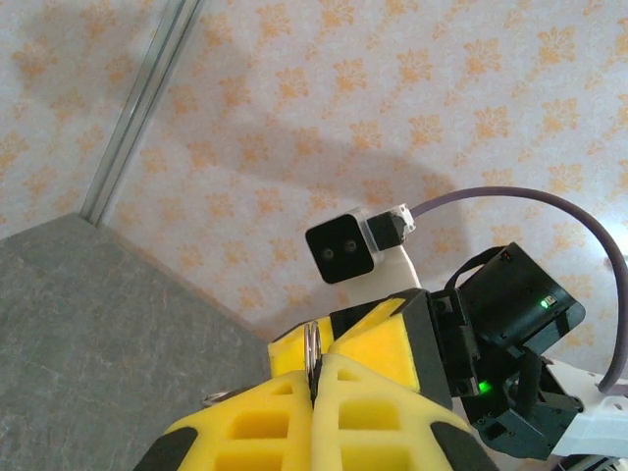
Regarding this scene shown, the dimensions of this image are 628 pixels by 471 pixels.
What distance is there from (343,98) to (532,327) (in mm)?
456

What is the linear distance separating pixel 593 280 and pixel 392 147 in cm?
39.9

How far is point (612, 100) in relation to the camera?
0.541 meters

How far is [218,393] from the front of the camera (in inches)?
22.60

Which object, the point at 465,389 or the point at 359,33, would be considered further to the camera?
the point at 359,33

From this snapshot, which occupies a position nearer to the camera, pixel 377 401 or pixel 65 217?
pixel 377 401

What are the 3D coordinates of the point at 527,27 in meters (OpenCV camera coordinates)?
(0.303, -0.290, 0.531)

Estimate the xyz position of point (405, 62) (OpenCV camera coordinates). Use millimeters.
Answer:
(144, -260, 573)

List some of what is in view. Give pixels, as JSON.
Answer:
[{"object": "keyring", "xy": [313, 345]}]

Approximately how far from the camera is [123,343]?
547 millimetres

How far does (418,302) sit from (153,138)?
0.628 m

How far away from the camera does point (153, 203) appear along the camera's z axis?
2.387 ft

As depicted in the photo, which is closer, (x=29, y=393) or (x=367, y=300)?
(x=367, y=300)

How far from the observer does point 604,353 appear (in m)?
0.669

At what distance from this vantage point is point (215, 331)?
67.3 cm

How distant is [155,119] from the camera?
2.205ft

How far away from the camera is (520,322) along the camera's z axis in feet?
0.844

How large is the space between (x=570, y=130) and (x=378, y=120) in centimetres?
28.1
